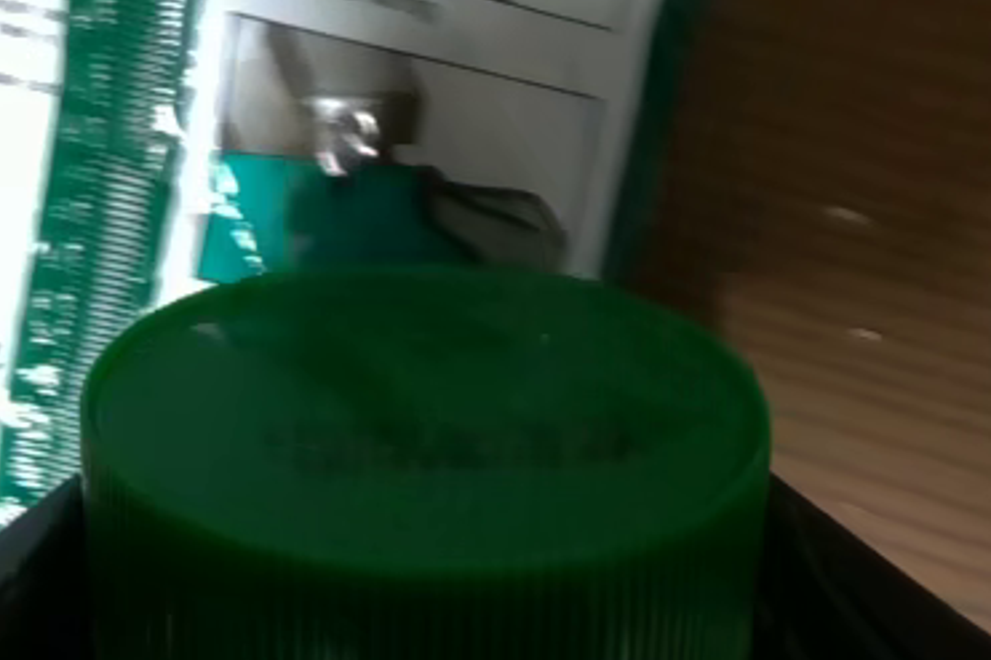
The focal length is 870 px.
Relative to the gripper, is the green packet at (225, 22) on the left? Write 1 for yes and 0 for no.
1
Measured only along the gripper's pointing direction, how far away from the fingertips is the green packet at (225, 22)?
Around 46 mm
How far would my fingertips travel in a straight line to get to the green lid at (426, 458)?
Around 27 mm
